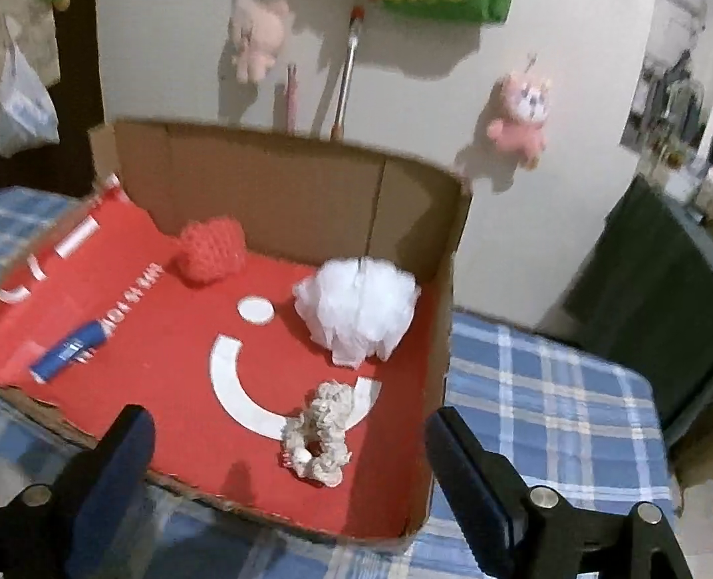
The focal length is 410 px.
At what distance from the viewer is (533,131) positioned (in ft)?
3.14

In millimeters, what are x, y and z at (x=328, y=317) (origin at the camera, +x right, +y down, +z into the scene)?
(-21, 21, 309)

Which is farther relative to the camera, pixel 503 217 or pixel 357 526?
pixel 503 217

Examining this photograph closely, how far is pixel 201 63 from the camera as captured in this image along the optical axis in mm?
1101

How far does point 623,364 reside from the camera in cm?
88.2

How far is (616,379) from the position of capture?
1.203 ft

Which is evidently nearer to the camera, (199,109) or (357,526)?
(357,526)

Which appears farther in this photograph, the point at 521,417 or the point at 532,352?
the point at 532,352

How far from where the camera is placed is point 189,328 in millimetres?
326

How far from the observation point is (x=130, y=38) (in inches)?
41.78

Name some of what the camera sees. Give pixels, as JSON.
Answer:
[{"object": "white mesh puff", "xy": [358, 304]}, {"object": "cream rope ring", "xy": [322, 435]}]

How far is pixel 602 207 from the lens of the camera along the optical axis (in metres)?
1.11

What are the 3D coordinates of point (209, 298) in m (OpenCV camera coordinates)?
(-0.134, 0.008, 0.359)

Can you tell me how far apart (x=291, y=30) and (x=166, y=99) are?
20.41 inches

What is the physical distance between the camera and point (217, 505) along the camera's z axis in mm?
199

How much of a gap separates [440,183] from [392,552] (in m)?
0.28

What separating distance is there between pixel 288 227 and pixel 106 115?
1.38m

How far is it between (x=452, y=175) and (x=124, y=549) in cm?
35.9
